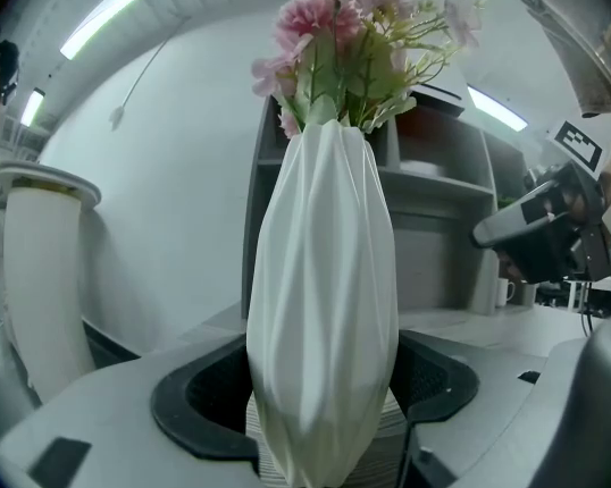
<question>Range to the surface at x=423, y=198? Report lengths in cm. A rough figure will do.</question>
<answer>Approx. 42 cm</answer>
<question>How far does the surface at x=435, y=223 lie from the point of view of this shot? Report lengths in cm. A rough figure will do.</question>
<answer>Approx. 45 cm</answer>
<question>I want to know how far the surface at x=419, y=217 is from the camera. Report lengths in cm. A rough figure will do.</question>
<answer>Approx. 45 cm</answer>
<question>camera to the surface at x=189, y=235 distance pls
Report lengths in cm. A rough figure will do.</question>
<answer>Approx. 51 cm</answer>
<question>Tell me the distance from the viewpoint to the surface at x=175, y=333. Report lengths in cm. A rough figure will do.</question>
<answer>Approx. 49 cm</answer>
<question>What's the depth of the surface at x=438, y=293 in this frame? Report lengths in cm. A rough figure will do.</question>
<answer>Approx. 44 cm</answer>
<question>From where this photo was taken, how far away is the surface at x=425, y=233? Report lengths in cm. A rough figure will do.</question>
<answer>Approx. 45 cm</answer>
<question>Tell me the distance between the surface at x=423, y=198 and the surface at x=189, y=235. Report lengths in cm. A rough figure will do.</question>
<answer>Approx. 72 cm</answer>
